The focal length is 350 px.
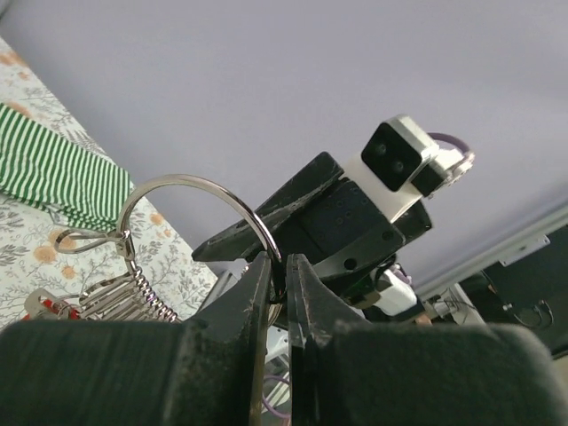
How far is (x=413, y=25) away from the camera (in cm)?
62.4

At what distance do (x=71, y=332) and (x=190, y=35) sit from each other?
768 millimetres

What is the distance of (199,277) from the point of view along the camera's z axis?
2.430 ft

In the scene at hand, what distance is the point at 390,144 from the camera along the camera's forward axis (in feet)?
0.789

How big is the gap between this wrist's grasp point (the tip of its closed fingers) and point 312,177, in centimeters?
10.5

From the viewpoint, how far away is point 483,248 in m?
0.735

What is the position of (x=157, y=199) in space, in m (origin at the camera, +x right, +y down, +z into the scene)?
(-0.298, -0.043, 0.799)

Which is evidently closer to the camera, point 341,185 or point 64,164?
point 341,185

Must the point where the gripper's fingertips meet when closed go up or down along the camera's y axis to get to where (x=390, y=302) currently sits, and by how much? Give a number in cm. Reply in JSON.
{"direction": "down", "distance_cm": 10.2}

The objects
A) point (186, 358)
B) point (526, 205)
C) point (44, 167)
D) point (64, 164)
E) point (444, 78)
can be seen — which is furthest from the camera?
point (526, 205)

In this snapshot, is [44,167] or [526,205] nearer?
[44,167]

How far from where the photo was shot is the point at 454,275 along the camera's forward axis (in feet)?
2.449

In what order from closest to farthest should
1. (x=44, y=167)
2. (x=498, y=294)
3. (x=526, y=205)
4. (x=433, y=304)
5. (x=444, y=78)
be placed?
(x=44, y=167), (x=444, y=78), (x=526, y=205), (x=498, y=294), (x=433, y=304)

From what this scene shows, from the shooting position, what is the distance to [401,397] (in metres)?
0.030

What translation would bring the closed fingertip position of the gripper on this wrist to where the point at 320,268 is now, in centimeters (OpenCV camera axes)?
(2.6, 1.3, 6.8)

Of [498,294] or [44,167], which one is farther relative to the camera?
[498,294]

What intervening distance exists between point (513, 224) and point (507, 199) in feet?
0.194

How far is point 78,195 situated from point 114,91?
28.3 centimetres

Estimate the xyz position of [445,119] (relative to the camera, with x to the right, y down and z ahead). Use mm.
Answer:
(312, -192, 669)

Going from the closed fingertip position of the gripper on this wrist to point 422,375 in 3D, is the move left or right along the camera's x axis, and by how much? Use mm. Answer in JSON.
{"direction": "right", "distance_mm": 16}

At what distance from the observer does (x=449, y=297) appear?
0.975 m

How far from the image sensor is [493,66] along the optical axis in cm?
62.9

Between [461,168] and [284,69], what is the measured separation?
0.519 meters

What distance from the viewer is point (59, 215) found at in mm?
534

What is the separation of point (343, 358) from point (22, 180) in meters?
0.619

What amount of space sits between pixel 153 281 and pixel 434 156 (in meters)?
0.542

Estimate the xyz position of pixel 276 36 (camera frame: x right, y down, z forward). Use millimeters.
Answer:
(-19, -349, 663)
